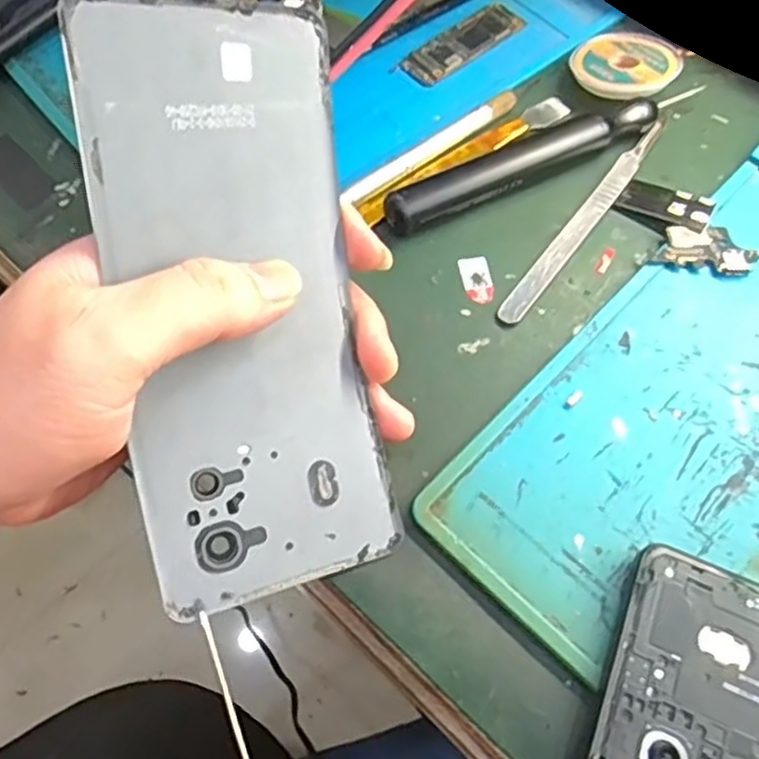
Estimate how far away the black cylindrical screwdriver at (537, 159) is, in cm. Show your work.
Edges: (384, 220), (655, 101)
Physical span across the view ≈ 11.9 cm
Apparent span = √((655 - 384)² + (220 - 101)²) = 296 px
Focal length ≈ 700 px
Depth = focal length × physical span / apparent span = 700 × 11.9 / 296 = 28.1 cm
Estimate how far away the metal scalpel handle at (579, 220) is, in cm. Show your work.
Edges: (662, 123), (501, 324)
Physical span across the view ≈ 10.1 cm
Apparent span = √((662 - 501)² + (324 - 123)²) = 258 px
Depth = focal length × physical span / apparent span = 700 × 10.1 / 258 = 27.4 cm
